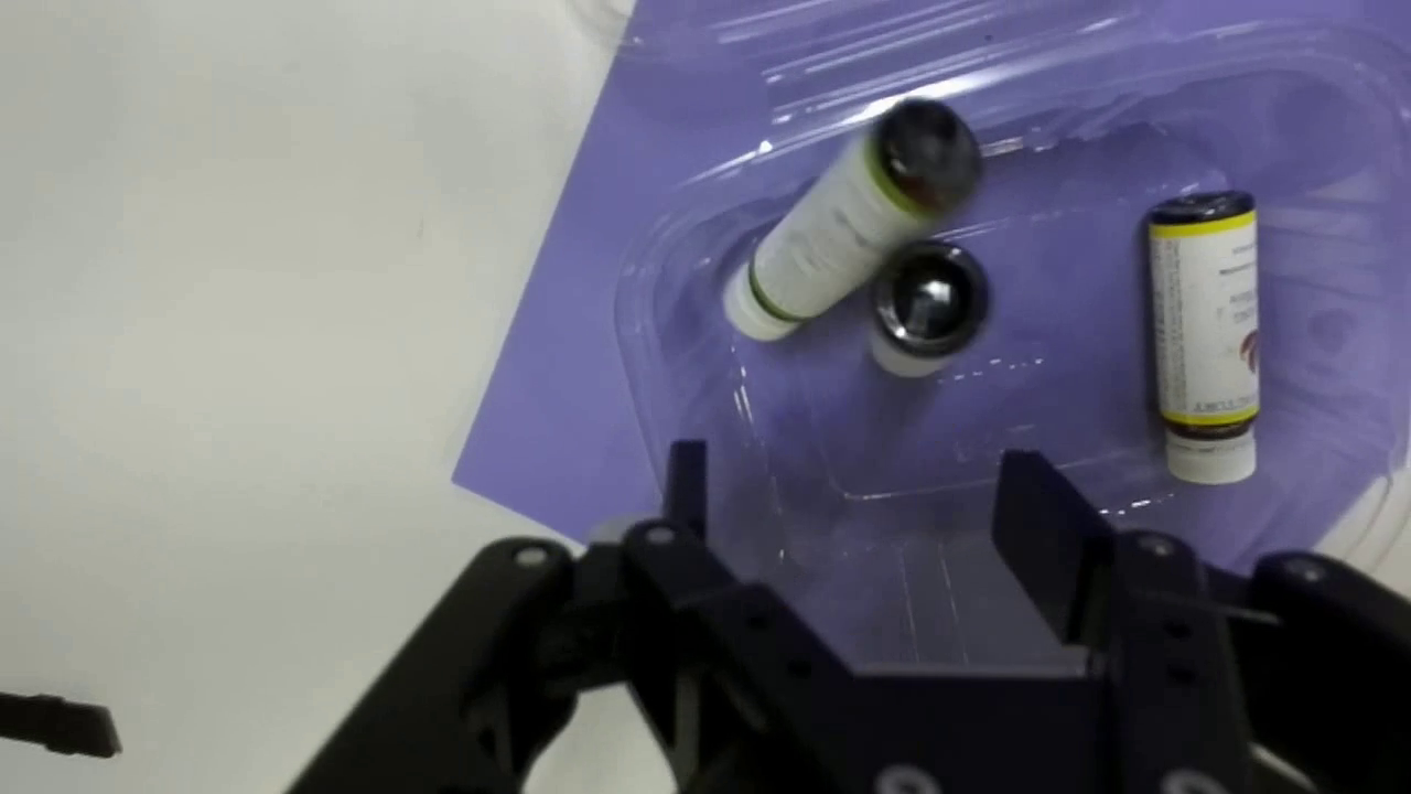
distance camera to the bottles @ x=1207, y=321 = 21.2 centimeters.
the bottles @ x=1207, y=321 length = 8.2 centimeters.
